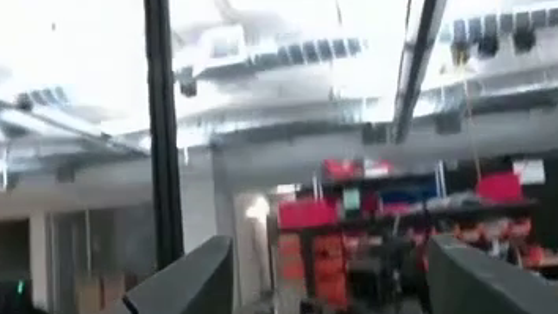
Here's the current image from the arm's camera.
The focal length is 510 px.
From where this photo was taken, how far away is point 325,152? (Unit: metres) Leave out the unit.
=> 4.53
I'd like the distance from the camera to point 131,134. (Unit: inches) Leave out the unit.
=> 189
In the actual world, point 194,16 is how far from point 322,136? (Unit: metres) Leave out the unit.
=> 1.63
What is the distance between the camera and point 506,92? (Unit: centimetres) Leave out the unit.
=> 429
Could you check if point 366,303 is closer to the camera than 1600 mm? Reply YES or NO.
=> YES
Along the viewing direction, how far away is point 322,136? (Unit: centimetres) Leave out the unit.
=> 455
